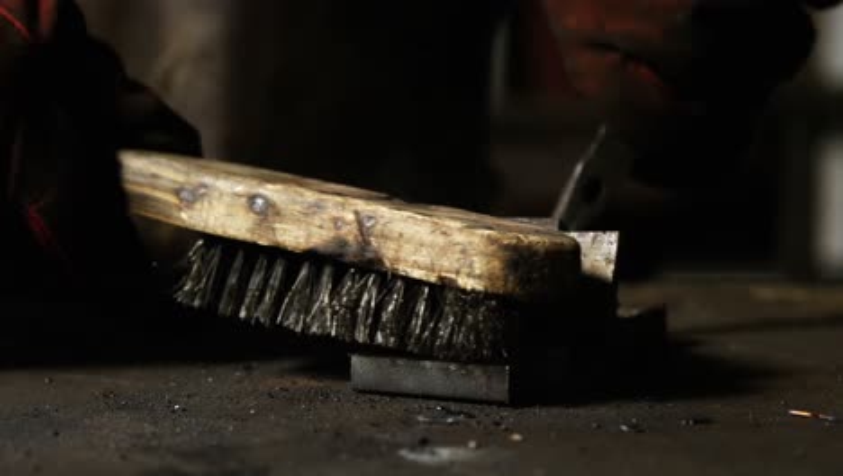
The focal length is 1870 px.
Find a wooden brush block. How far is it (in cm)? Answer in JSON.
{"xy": [352, 224], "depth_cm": 74.8}
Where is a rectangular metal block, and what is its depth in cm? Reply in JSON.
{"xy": [431, 379], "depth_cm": 75.4}
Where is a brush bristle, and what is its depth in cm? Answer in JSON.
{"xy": [344, 303], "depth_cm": 75.7}
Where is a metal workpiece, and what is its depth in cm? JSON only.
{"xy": [521, 368], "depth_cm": 74.9}
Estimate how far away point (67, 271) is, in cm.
80.5
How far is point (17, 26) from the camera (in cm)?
78.4
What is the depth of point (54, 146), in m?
0.79
